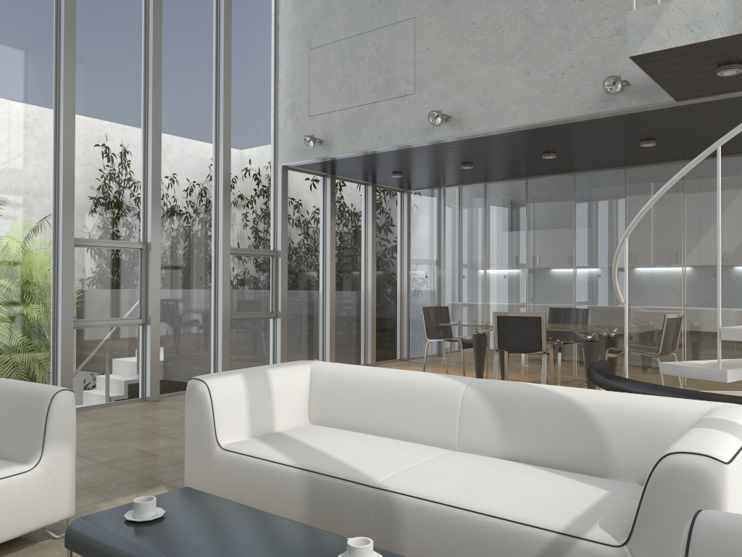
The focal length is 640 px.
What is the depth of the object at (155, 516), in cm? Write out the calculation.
Endpoints: (123, 516), (165, 512)
Physical size ≈ 14.4 cm
Size in pixels = sqrt((165 - 123)^2 + (516 - 512)^2) = 42 px
Distance = focal length * physical size / size in pixels = 640 * 14.4 / 42 = 219.4 cm
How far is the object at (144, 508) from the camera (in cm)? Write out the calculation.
Endpoints: (133, 507), (156, 507)
Physical size ≈ 8.1 cm
Size in pixels = 156 - 133 = 23 px
Distance = focal length * physical size / size in pixels = 640 * 8.1 / 23 = 225.4 cm
